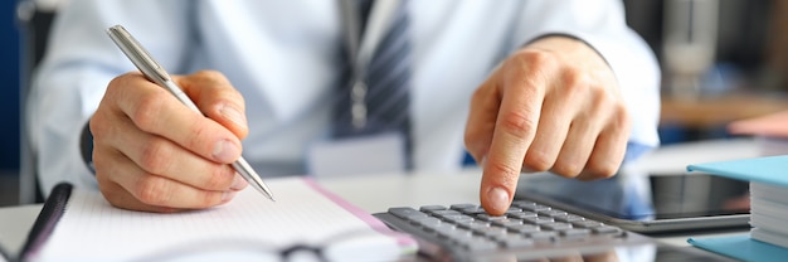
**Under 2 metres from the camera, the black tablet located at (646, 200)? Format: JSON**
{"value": true}

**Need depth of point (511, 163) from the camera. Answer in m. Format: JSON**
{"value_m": 0.961}

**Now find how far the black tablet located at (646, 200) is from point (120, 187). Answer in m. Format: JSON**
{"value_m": 0.429}

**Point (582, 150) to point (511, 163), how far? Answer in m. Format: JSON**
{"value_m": 0.120}

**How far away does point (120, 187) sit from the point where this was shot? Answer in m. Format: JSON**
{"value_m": 0.970}

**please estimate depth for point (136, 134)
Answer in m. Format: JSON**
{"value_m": 0.960}

